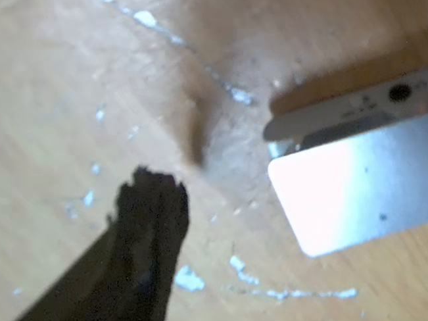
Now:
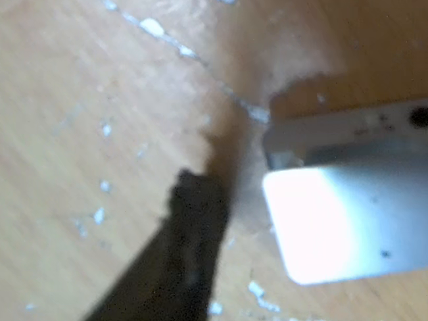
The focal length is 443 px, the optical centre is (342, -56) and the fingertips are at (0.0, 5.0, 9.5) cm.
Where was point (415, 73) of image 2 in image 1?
[382, 55]
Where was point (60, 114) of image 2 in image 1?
[56, 102]
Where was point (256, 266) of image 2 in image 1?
[238, 241]
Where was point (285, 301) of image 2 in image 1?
[263, 274]
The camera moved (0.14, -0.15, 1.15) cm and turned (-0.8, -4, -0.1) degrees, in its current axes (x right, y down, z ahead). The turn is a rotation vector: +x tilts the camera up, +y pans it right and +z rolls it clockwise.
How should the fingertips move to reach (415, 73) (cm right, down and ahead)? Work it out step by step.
In image 1: (382, 55)
Lens distortion: small
Without the rotation = (382, 55) rotated by (0.8, 4, 0.1) degrees = (413, 49)
Parallax in y = 49 - 73 = -24 px
Pixels from centre = 49 - (-56) = 105 px
Depth = (focal length * move down - pixels from centre * move ahead) / parallax = (443 * (-0.15) - 105 * 1.15) / (-24) = (-66.45 - 120.75) / (-24) = -187.2 / (-24) = 7.8 cm
Right of the camera: about 1.3 cm
Down from the camera: about 2.1 cm
Offset = (right, down, depth) - fingertips = (1.3, 2.1, 7.8) - (0.0, 5.0, 9.5) = (1.3, -2.9, -1.7) cm
If I closed now, would that point be between the fingertips? no
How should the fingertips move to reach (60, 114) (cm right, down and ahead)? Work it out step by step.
In image 1: (56, 102)
Lens distortion: small
Without the rotation = (56, 102) rotated by (0.8, 4, 0.1) degrees = (99, 88)
Parallax in x = 99 - 60 = 39 px
Pixels from centre = 99 - 342 = -243 px
Depth = (focal length * move right - pixels from centre * move ahead) / parallax = (443 * 0.14 - (-243) * 1.15) / 39 = (62.02 - (-279.45)) / 39 = 341.47 / 39 = 8.8 cm
Right of the camera: about -5.6 cm
Down from the camera: about 3.1 cm
Offset = (right, down, depth) - fingertips = (-5.6, 3.1, 8.8) - (0.0, 5.0, 9.5) = (-5.6, -1.9, -0.7) cm
If I closed now, would that point be between the fingertips? no
